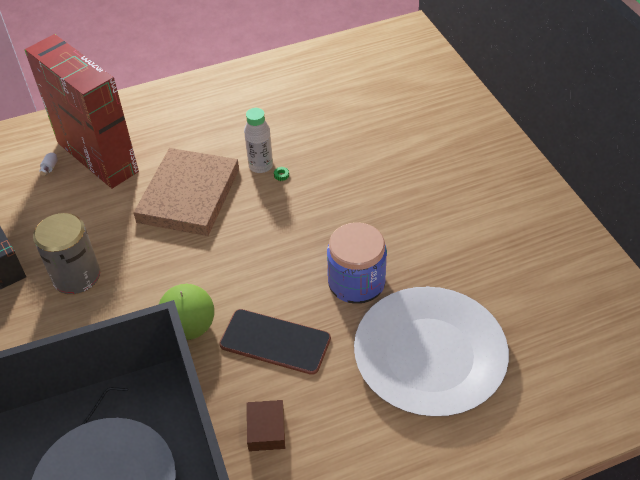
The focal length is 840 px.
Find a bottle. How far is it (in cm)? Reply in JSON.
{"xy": [258, 141], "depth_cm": 138.4}
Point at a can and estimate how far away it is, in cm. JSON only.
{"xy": [67, 253], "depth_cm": 120.6}
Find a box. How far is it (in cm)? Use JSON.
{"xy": [187, 191], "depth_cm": 137.9}
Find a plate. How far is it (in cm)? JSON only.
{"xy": [431, 351], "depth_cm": 118.9}
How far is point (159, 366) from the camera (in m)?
1.186
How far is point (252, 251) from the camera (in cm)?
132.4
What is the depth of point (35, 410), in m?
1.146
